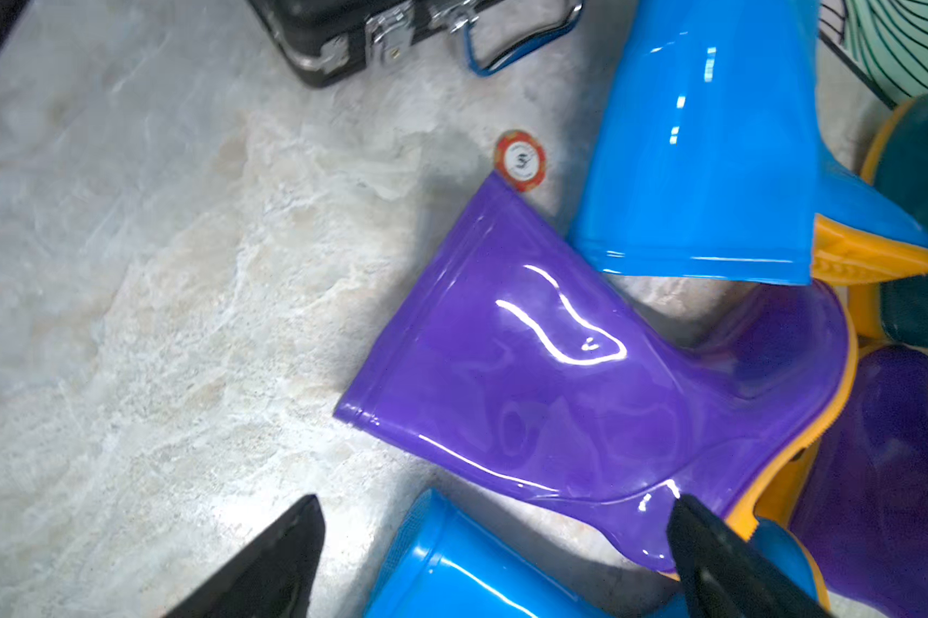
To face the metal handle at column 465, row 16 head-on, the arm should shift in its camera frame up.
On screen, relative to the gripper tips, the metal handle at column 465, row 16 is higher.
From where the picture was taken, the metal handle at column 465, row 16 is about 21.9 cm away.
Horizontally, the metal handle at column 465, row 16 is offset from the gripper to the left.
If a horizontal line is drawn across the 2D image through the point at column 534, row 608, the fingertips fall above it.
